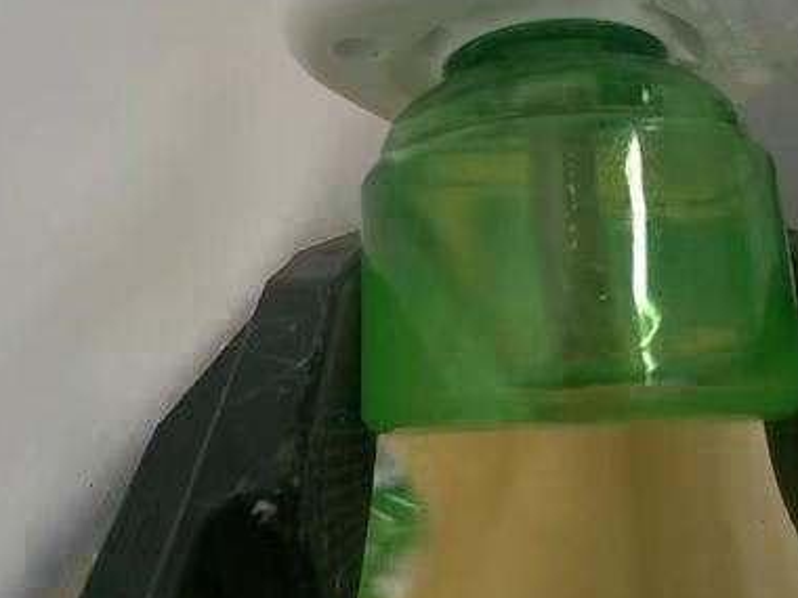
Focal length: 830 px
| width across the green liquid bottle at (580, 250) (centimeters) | 3.8 |
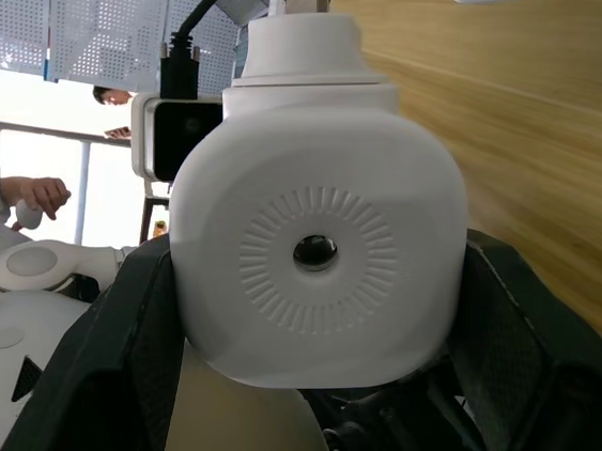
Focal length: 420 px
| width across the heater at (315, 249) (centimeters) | 5.4 |
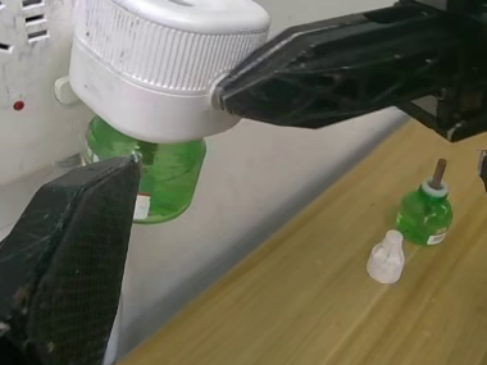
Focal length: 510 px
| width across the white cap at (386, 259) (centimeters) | 2.5 |
